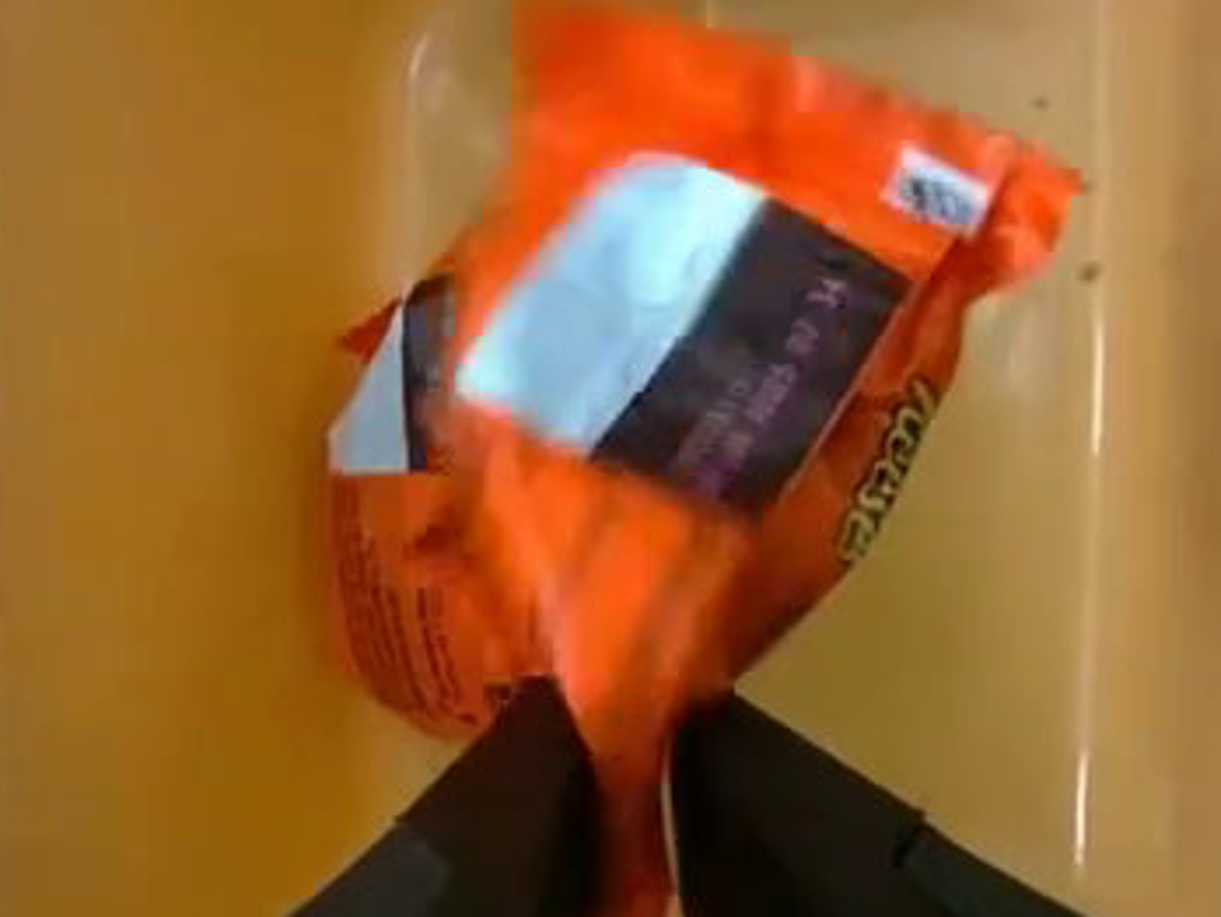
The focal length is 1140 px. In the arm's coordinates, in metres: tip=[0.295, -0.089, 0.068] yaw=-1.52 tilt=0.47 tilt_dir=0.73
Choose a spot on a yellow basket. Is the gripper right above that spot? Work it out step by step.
Yellow basket: pixel (243, 82)
Going straight down, the gripper lands at: (625, 726)
Gap right in the picture ≈ -0.065 m
Gap up in the picture ≈ 0.084 m
Picture right, in the arm's axes = (cos(yaw), sin(yaw)) = (cos(-1.52), sin(-1.52)) = (0.051, -0.999)
Picture up, in the arm's axes = (-sin(yaw), cos(yaw)) = (0.999, 0.051)
Move = gap right × picture right + gap up × picture up = -0.065 × (0.051, -0.999) + 0.084 × (0.999, 0.051) = (0.081, 0.069) m
Target = tip + move = (0.295, -0.089) + (0.081, 0.069) = (0.376, -0.020) m
Length of the move = √(0.081² + 0.069²) = 0.106 m
Lined up (within 0.02 m)? 0.106 ≥ 0.02, so no
